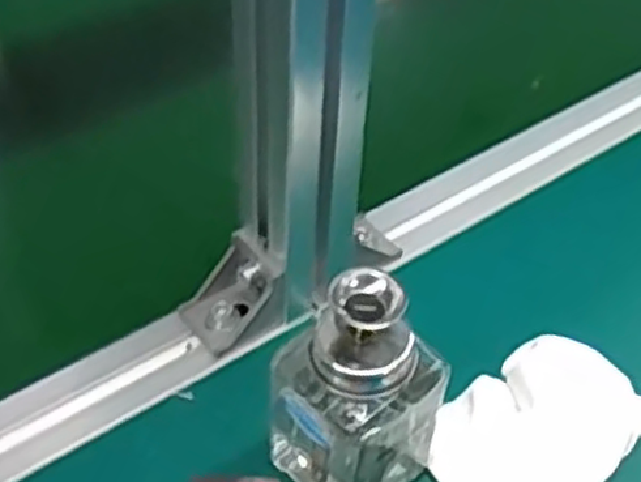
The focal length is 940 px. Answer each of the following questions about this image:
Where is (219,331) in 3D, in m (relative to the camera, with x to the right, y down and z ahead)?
(-0.048, 0.044, 0.455)

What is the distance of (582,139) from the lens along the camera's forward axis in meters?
0.572

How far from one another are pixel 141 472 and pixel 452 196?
237 millimetres

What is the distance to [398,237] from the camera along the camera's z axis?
0.508 metres

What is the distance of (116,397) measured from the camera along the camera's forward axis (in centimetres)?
43.2

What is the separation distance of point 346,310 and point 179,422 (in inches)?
5.04

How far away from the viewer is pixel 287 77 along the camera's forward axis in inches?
14.33

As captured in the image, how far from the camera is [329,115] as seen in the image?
0.382 meters

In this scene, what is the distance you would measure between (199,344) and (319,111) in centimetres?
13.9

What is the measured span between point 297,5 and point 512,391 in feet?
0.616

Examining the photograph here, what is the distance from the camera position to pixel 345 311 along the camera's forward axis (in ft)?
1.091

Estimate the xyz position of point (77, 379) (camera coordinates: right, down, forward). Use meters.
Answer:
(-0.112, 0.065, 0.436)

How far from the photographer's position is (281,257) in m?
0.434

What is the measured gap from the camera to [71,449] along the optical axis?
0.411 metres

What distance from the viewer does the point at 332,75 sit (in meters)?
0.371

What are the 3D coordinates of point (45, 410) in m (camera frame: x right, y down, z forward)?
(-0.123, 0.077, 0.423)
